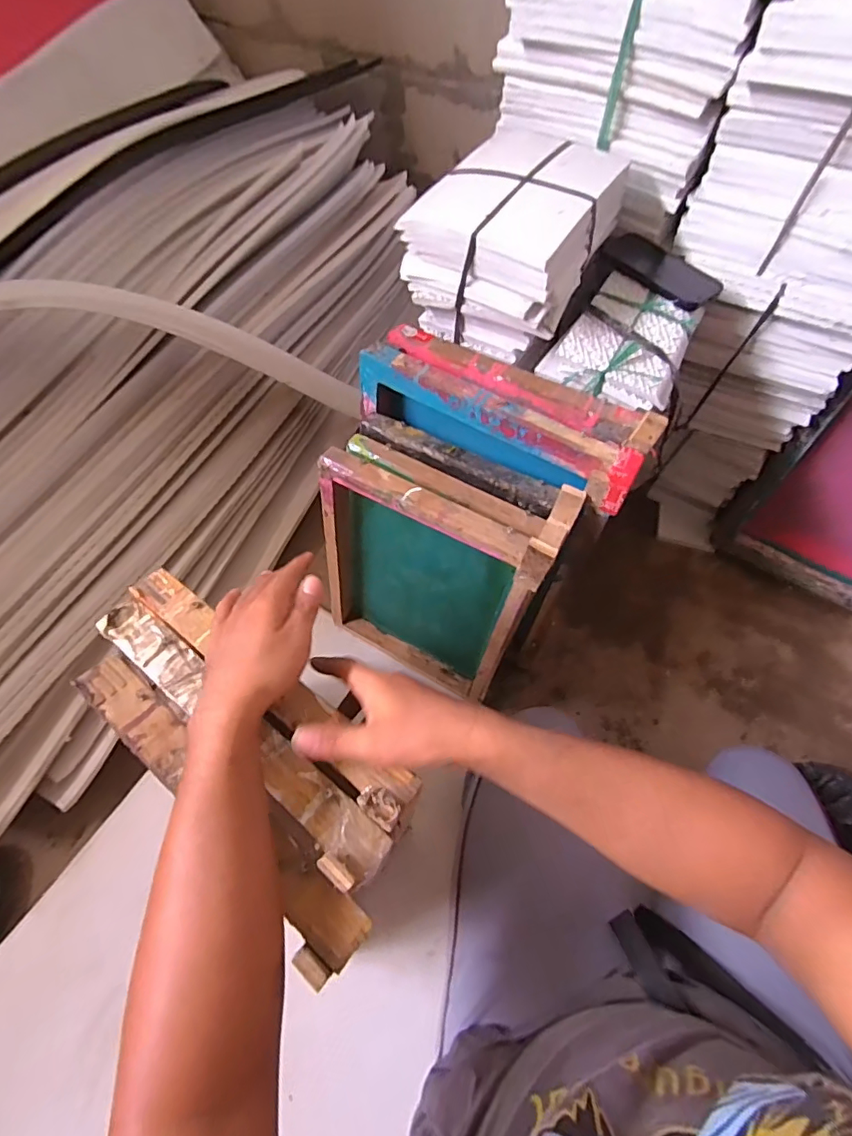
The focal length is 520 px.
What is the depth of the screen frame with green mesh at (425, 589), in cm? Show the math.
Opposite edges: (320, 490), (532, 592)
True span ≈ 33.4 cm
Apparent span = √((532 - 320)² + (592 - 490)²) = 235 px
Distance from the camera = focal length · true span / apparent span = 520 · 33.4 / 235 = 73.9 cm
